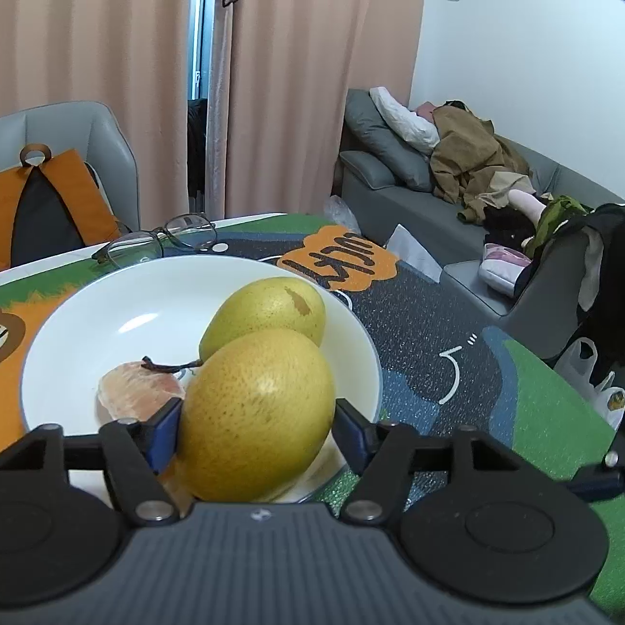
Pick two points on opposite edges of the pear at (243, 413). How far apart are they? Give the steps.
True size ~ 5.4 cm
Edge pixels: (182, 406), (331, 425)
Size in pixels = sqrt((331 - 182)**2 + (425 - 406)**2) = 150 px
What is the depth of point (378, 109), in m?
1.715
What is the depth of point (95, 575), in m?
0.041
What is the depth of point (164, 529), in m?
0.053
